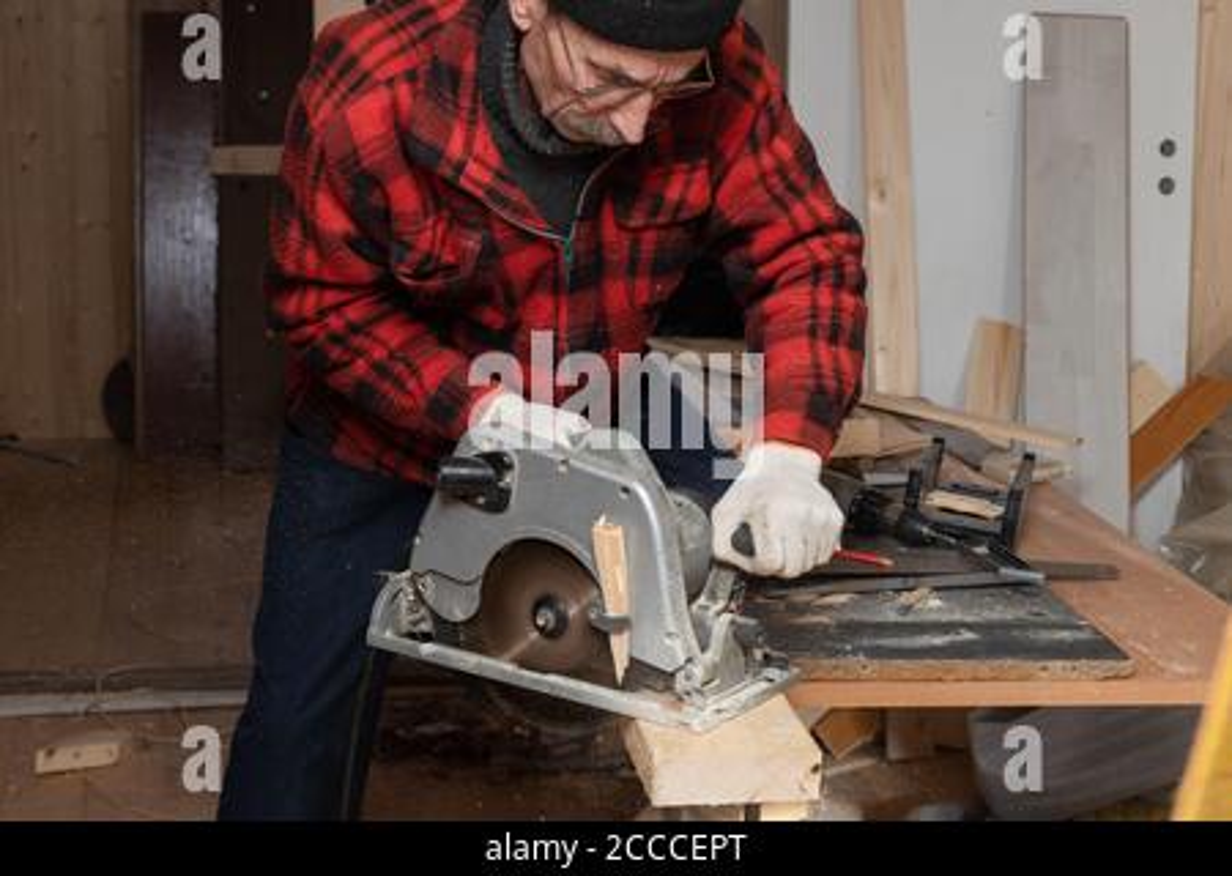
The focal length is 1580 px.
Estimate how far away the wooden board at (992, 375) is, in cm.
313.7
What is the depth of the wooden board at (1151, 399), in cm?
324.2
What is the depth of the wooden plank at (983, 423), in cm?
271.8
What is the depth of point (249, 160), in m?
3.893
